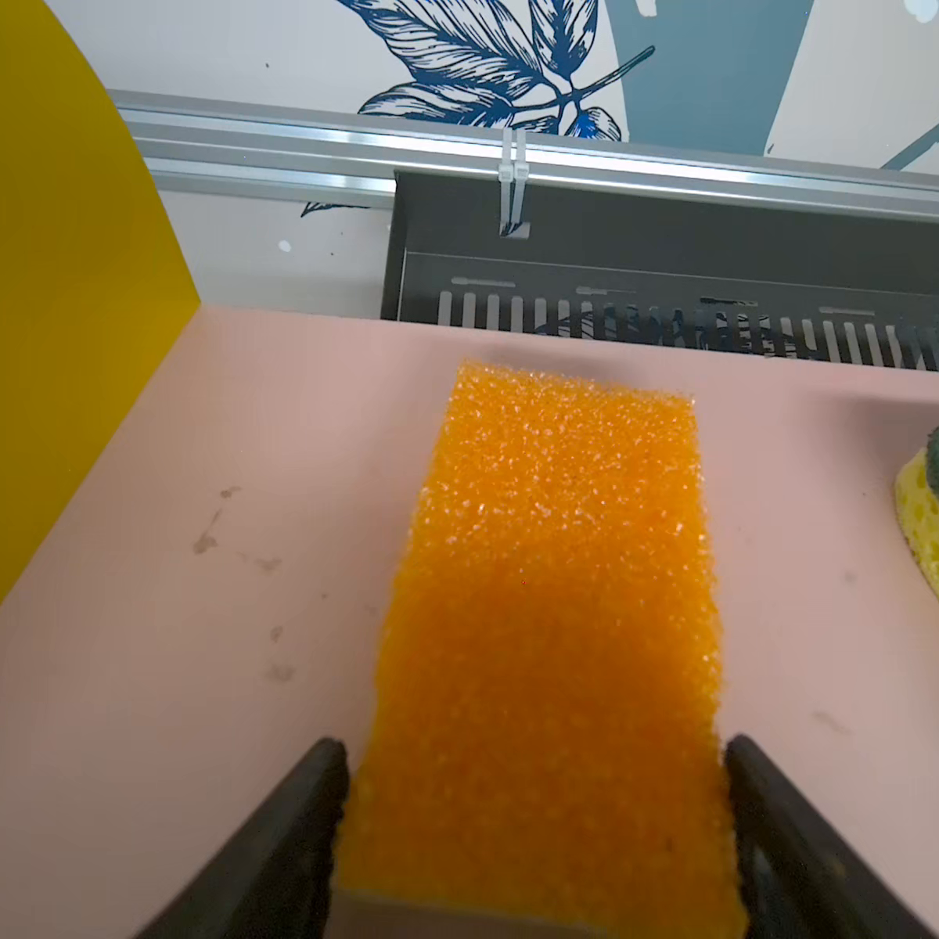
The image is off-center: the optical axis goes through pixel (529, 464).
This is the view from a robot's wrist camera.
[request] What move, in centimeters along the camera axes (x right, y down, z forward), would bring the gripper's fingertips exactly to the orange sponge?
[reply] (0.6, -2.9, 1.8)
